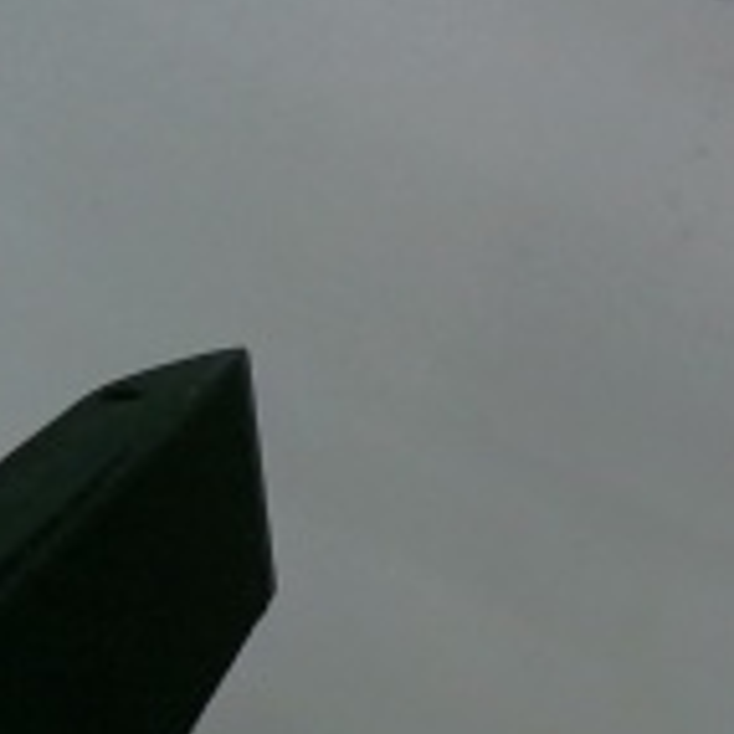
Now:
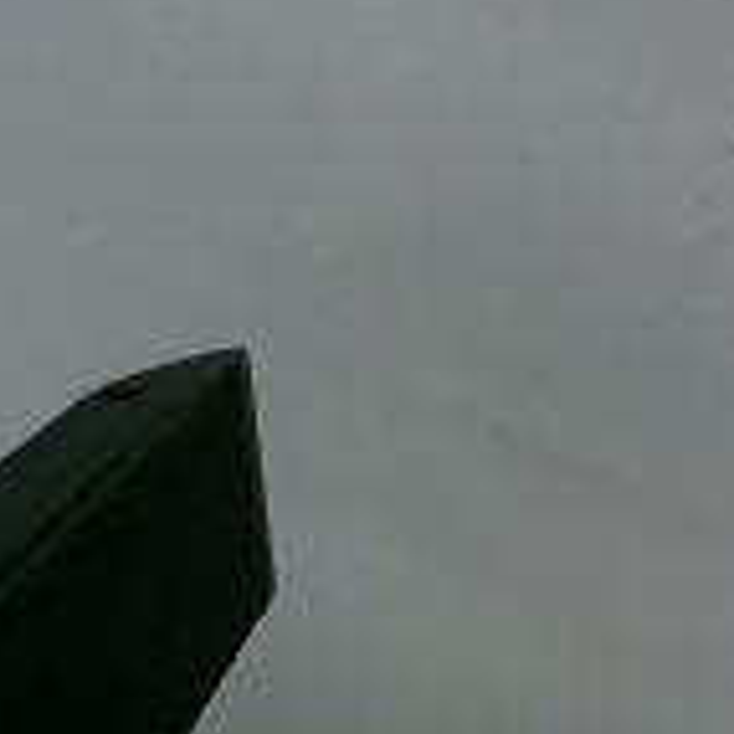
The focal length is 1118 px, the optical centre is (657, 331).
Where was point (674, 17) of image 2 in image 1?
[646, 30]
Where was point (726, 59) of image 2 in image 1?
[692, 69]
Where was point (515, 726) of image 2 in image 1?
[482, 698]
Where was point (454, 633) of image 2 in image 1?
[427, 604]
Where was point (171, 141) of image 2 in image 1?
[189, 132]
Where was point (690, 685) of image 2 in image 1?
[649, 666]
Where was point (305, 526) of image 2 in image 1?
[293, 494]
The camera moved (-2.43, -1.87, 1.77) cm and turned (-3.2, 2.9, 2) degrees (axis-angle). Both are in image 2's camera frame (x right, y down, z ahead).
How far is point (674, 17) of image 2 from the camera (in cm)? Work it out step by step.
Same point in image 1: (646, 30)
Lens distortion: small
With the camera's turn undone = (646, 30) rotated by (3.2, -2.9, -2) degrees = (577, -37)
Shift in x = 577 − 674 = -97 px
Pixels from centre = 577 − 657 = -80 px
Depth = (focal length × move right − pixels from centre × move ahead) / shift = (1118 × (-2.43) − (-80) × 1.77) / (-97) = (-2716.74 − (-141.6)) / (-97) = -2575.14 / (-97) = 26.5 cm
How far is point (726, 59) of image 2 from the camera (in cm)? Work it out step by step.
Same point in image 1: (692, 69)
Lens distortion: small
With the camera's turn undone = (692, 69) rotated by (3.2, -2.9, -2) degrees = (625, 2)
Shift in x = 625 − 726 = -101 px
Pixels from centre = 625 − 657 = -32 px
Depth = (focal length × move right − pixels from centre × move ahead) / shift = (1118 × (-2.43) − (-32) × 1.77) / (-101) = (-2716.74 − (-56.64)) / (-101) = -2660.1 / (-101) = 26.3 cm
